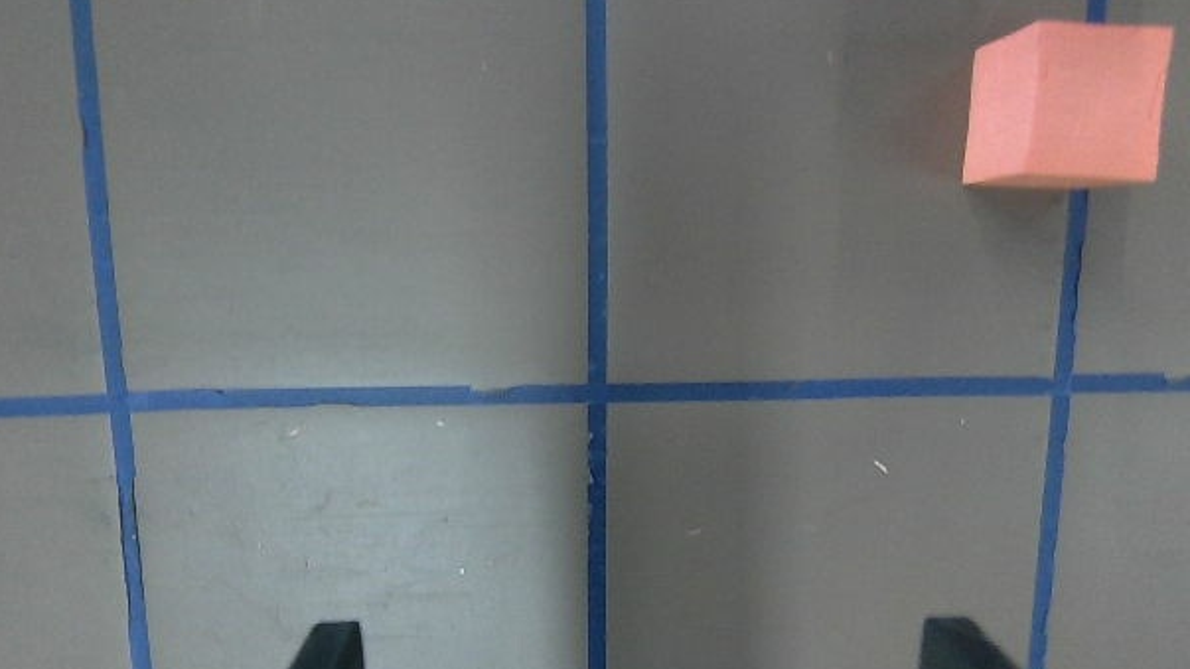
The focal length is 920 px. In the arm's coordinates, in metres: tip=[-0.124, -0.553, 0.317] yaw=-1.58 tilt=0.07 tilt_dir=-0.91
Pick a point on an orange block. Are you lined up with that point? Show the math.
Orange block: pixel (1064, 93)
Spot straight below the gripper: (579, 387)
Error right in the image ≈ 0.208 m
Error up in the image ≈ 0.130 m
Image right, in the arm's axes = (cos(yaw), sin(yaw)) = (cos(-1.58), sin(-1.58)) = (-0.009, -1.000)
Image up, in the arm's axes = (-sin(yaw), cos(yaw)) = (1.000, -0.009)
Move = error right * image right + error up * image up = 0.208 * (-0.009, -1.000) + 0.130 * (1.000, -0.009) = (0.128, -0.209) m
Goal = tip + move = (-0.124, -0.553) + (0.128, -0.209) = (0.004, -0.762) m
Length of the move = sqrt(0.128^2 + (-0.209)^2) = 0.245 m
Lined up (within 0.02 m)? 0.245 >= 0.02, so no
